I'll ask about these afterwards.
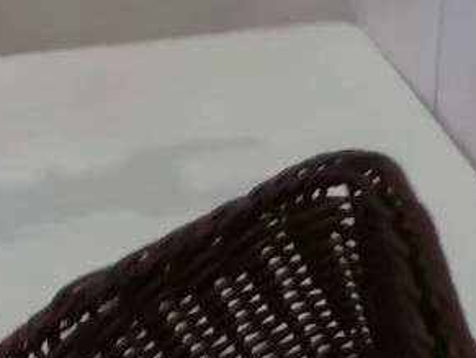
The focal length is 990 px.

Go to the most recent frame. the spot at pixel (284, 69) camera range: 80 centimeters
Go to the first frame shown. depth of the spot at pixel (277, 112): 73 centimeters
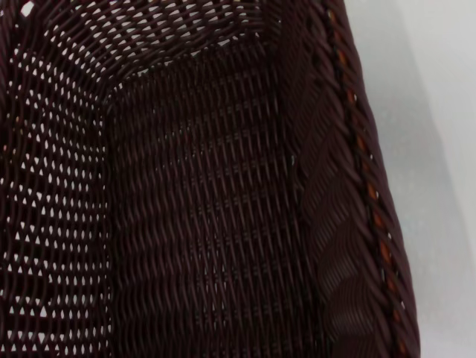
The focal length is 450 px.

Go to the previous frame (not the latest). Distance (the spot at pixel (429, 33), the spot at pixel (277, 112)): 12 centimeters
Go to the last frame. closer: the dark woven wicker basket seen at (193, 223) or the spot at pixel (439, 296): the spot at pixel (439, 296)
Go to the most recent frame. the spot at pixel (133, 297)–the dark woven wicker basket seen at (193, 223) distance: 6 centimeters
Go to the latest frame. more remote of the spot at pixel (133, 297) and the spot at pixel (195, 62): the spot at pixel (195, 62)
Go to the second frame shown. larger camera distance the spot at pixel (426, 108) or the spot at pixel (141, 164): the spot at pixel (141, 164)
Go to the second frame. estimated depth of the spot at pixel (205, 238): 29 centimeters
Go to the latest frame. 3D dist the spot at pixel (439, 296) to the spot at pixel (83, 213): 23 centimeters
